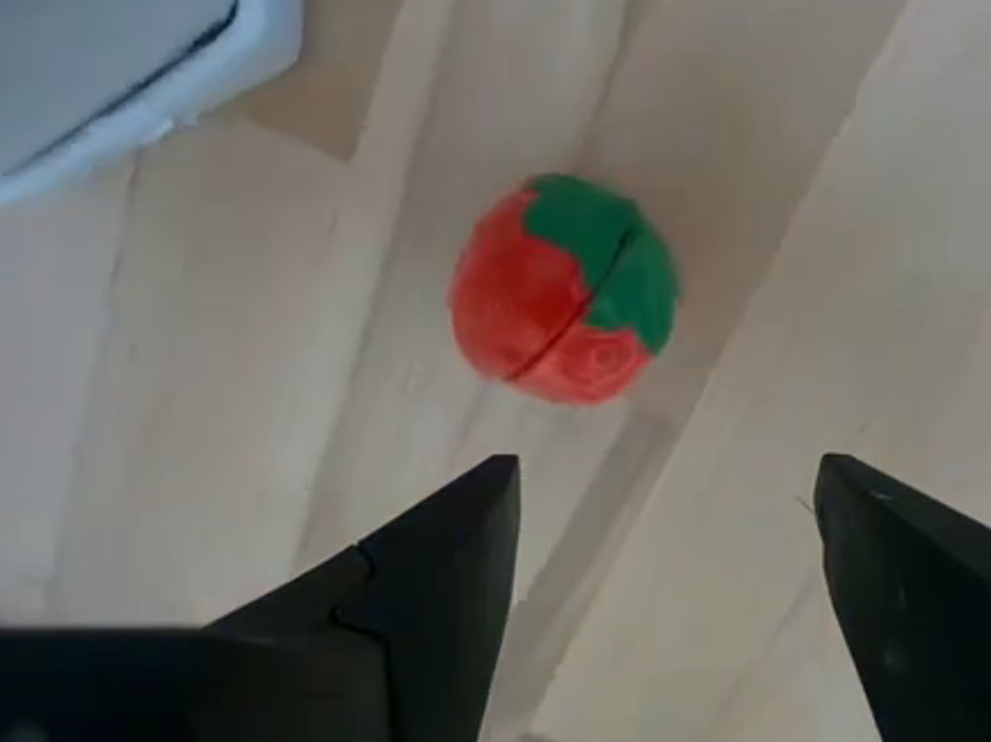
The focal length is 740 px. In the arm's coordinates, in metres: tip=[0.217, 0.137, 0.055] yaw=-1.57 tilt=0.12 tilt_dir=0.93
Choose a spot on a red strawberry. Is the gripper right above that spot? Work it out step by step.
Red strawberry: at (560, 293)
Going straight down, the gripper lands at: (678, 376)
Offset right in the image: about -0.020 m
Offset up in the image: about 0.026 m
Image right, in the arm's axes = (cos(yaw), sin(yaw)) = (cos(-1.57), sin(-1.57)) = (0.001, -1.000)
Image up, in the arm's axes = (-sin(yaw), cos(yaw)) = (1.000, 0.001)
Move = offset right * image right + offset up * image up = -0.020 * (0.001, -1.000) + 0.026 * (1.000, 0.001) = (0.026, 0.020) m
Target = tip + move = (0.217, 0.137) + (0.026, 0.020) = (0.243, 0.157) m
Distance to move = sqrt(0.026^2 + 0.020^2) = 0.033 m
Lined up (within 0.02 m)? 0.033 >= 0.02, so no
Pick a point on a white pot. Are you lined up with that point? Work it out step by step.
White pot: at (78, 46)
Going straight down, the gripper lands at: (678, 376)
Offset right in the image: about -0.088 m
Offset up in the image: about 0.063 m
Image right, in the arm's axes = (cos(yaw), sin(yaw)) = (cos(-1.57), sin(-1.57)) = (0.001, -1.000)
Image up, in the arm's axes = (-sin(yaw), cos(yaw)) = (1.000, 0.001)
Move = offset right * image right + offset up * image up = -0.088 * (0.001, -1.000) + 0.063 * (1.000, 0.001) = (0.063, 0.088) m
Target = tip + move = (0.217, 0.137) + (0.063, 0.088) = (0.280, 0.225) m
Distance to move = sqrt(0.063^2 + 0.088^2) = 0.108 m
Lined up (within 0.02 m)? 0.108 >= 0.02, so no
